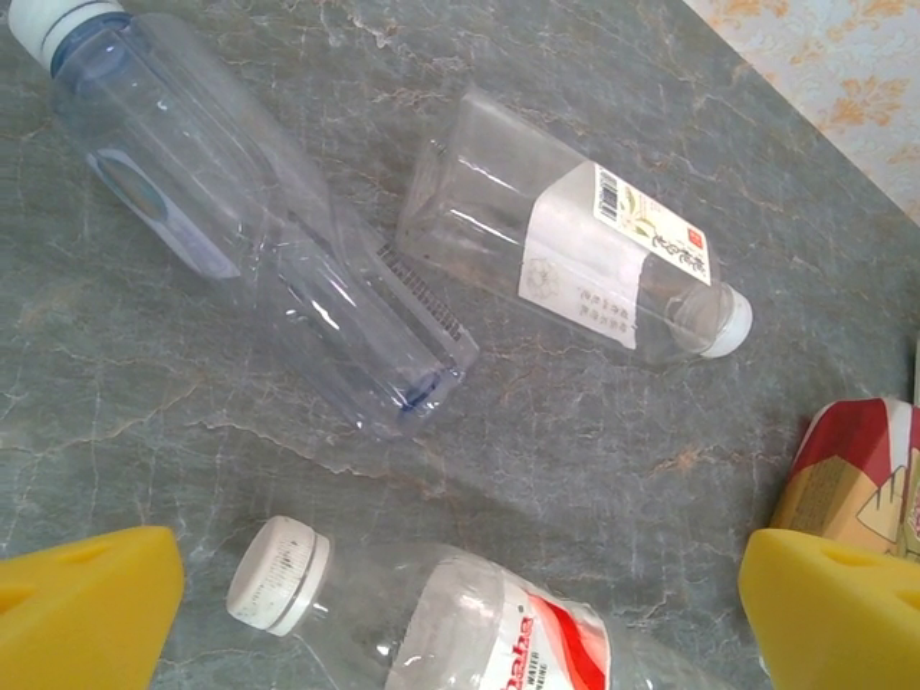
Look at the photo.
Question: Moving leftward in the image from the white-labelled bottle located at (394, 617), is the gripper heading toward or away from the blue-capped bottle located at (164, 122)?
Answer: toward

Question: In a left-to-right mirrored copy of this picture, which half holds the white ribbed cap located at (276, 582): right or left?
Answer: right

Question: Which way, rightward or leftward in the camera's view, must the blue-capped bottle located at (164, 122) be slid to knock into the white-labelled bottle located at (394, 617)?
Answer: rightward

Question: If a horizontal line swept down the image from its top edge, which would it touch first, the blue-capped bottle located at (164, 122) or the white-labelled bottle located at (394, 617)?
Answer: the blue-capped bottle

